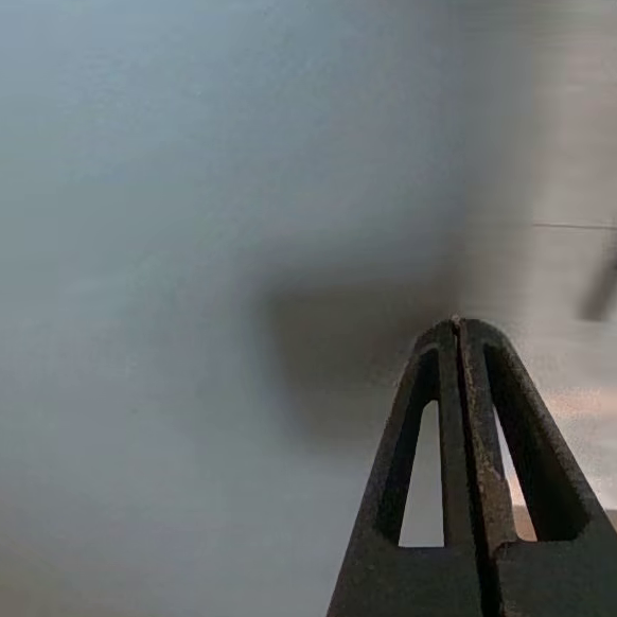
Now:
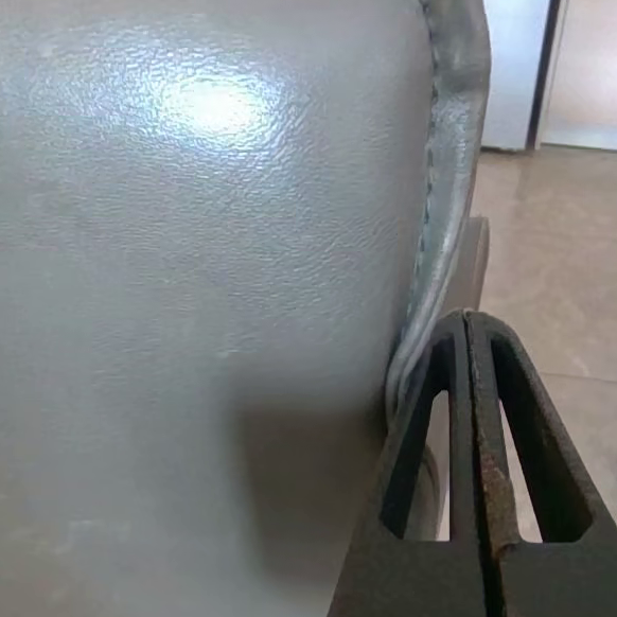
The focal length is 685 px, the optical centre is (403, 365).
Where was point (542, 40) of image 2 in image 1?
out of view
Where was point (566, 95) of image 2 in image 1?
out of view
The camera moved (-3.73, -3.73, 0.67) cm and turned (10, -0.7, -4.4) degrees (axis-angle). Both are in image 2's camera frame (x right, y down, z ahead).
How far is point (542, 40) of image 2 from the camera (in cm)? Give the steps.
In image 1: out of view, so can't triangulate
Depth by eye ≈ 201.0 cm
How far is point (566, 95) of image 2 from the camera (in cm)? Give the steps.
In image 1: out of view, so can't triangulate
Depth by eye ≈ 214.7 cm
